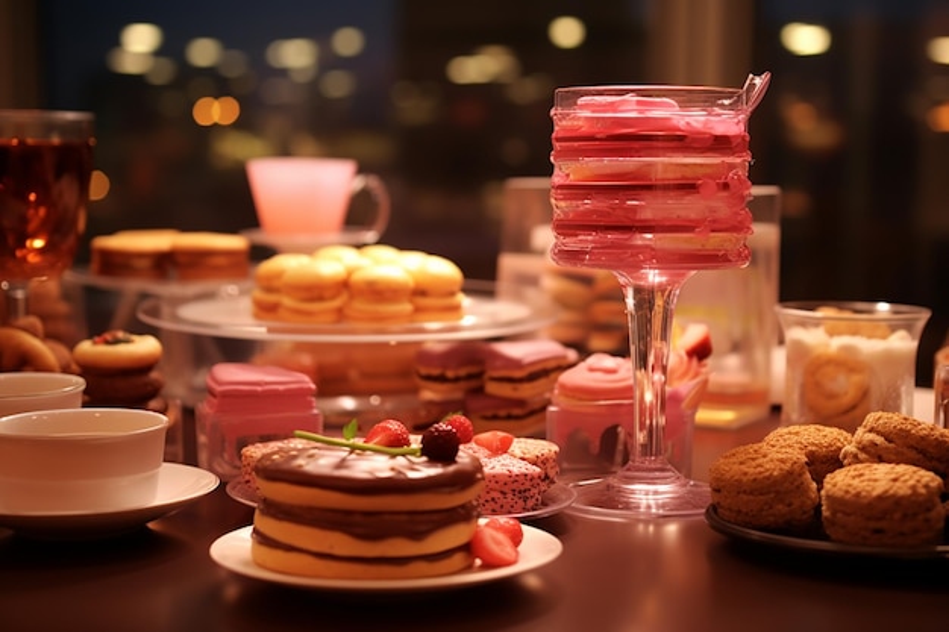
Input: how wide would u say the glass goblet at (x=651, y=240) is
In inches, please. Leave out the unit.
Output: 3.5
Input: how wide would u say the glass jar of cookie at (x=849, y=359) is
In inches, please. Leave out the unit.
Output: 3.2
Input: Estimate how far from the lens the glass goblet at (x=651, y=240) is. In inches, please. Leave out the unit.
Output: 39.6
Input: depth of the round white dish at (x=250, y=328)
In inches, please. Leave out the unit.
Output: 46.9
